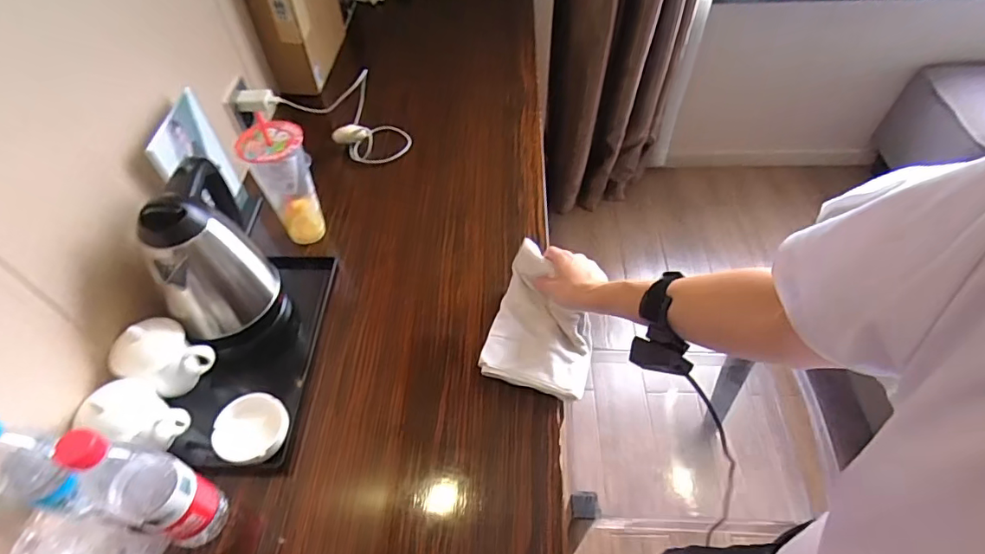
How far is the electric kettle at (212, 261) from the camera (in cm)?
68.2
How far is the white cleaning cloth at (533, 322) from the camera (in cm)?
69.7
